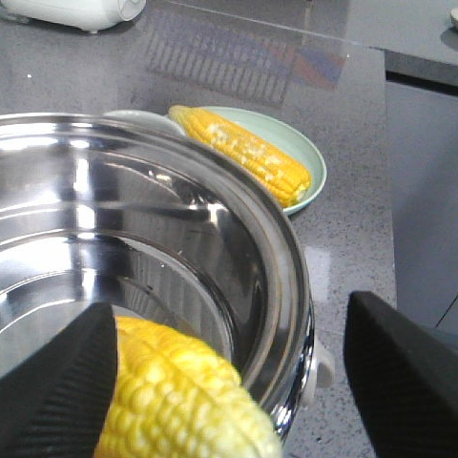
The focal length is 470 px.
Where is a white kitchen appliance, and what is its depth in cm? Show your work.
Location: (92, 16)
Edges: (5, 16), (136, 16)
Size in the image = 136 - 5 = 131 px
Physical size ≈ 19.9 cm
Distance = focal length · physical size / size in the image = 470 · 19.9 / 131 = 71.4 cm
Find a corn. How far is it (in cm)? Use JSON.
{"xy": [287, 178], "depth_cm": 44.4}
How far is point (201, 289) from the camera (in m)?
0.30
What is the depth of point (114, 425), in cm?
13.6
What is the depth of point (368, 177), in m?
0.55
